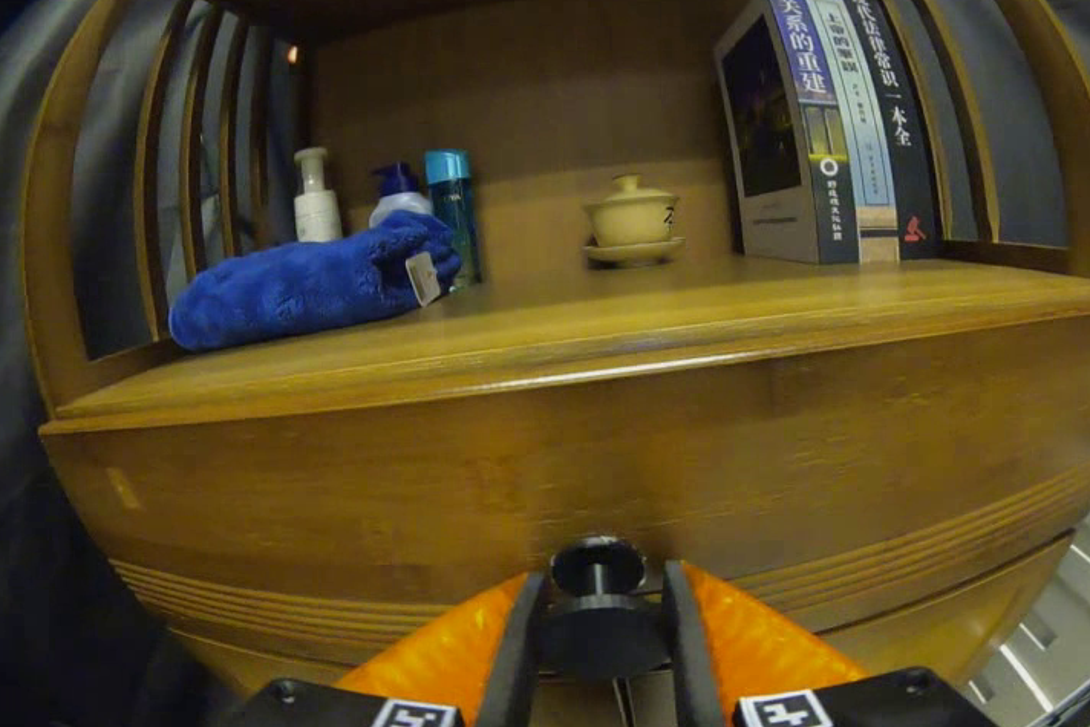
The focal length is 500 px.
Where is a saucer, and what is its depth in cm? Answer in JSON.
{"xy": [652, 251], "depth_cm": 38.3}
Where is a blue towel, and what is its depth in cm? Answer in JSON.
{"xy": [305, 285], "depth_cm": 23.9}
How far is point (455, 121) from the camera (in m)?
0.436
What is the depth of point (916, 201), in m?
0.274
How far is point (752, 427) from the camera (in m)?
0.141
